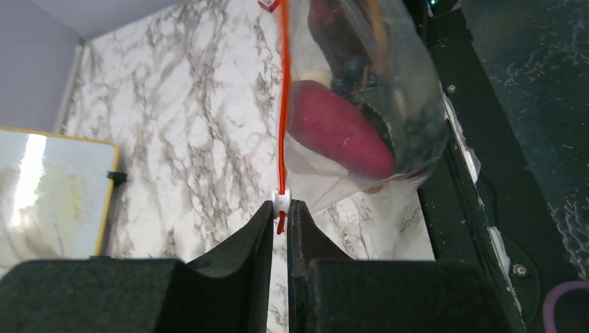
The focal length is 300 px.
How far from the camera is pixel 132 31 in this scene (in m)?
0.735

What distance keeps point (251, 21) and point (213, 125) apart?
0.772ft

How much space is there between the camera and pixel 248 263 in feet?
0.241

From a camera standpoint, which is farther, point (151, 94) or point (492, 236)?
point (151, 94)

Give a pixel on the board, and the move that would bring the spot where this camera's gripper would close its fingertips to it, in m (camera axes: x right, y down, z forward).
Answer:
(48, 194), offset (-0.398, 0.021, 0.337)

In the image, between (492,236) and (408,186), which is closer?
(492,236)

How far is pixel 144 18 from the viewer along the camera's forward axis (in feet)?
2.427

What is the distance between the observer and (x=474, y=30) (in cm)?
43.2

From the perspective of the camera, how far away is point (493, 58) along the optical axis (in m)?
0.409

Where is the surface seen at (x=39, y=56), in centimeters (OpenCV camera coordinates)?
(-61.6, -27.3, 71.3)

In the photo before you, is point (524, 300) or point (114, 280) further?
point (524, 300)

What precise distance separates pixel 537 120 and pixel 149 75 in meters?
0.691

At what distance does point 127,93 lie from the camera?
653 millimetres

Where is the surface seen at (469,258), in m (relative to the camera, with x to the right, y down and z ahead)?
(0.194, 0.100, 0.337)

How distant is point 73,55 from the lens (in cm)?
79.8

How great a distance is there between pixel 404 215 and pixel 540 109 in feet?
0.691

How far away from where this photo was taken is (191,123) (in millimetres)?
555

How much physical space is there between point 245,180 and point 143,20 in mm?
557
